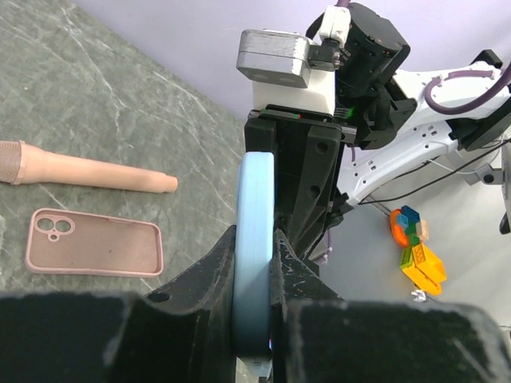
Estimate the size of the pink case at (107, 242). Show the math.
Actual size: about 15.1 cm
Edge pixels: (28, 240), (161, 245)
Apparent size = sqrt((161 - 28)^2 + (245 - 240)^2) = 133 px
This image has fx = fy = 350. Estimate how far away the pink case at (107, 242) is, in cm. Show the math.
Depth = focal length * actual size / apparent size = 350 * 15.1 / 133 = 39.7 cm
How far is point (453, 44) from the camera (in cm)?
74.1
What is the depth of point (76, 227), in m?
0.407
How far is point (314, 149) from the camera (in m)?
0.236
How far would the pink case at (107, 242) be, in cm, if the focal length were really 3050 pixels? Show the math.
Depth = focal length * actual size / apparent size = 3050 * 15.1 / 133 = 346.3 cm
